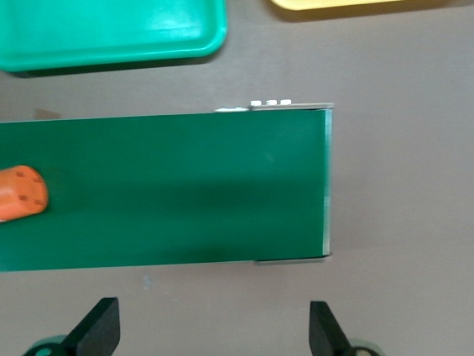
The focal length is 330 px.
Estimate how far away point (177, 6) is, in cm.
34.5
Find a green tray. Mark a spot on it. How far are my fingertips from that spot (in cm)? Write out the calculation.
Where the fingertips would meet: at (217, 308), depth ≈ 16.4 cm
Green tray: at (209, 186), depth ≈ 31.7 cm
Ahead = object depth − fingertip depth = 31.7 − 16.4 = 15.3 cm
Right of the fingertips ≈ -1.8 cm
Down from the fingertips ≈ -6.3 cm
Total distance = √(ahead² + right² + down²) = √(15.3² + (-1.8)² + (-6.3)²) = 16.6 cm
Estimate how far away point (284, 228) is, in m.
0.33
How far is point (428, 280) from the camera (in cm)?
42.2
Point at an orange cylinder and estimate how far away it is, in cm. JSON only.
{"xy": [12, 193], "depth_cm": 27.8}
